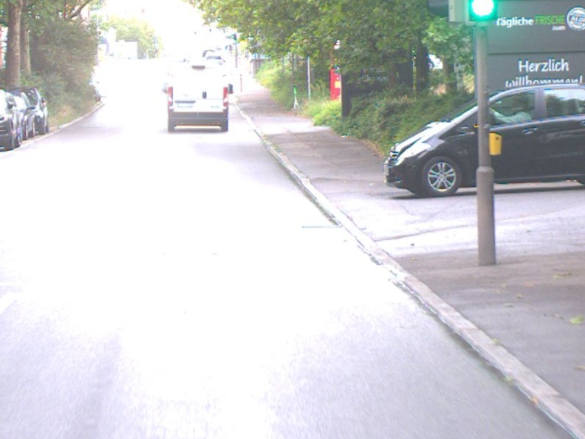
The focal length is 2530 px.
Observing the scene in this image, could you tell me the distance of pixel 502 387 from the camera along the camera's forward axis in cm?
1403

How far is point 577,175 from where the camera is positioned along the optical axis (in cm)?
3673

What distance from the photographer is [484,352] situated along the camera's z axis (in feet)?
51.8

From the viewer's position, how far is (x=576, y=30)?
43.7m

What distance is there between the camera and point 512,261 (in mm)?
23330

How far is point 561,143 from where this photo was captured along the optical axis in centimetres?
3672

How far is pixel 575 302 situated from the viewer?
62.2 feet

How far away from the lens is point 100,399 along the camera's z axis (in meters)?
13.3
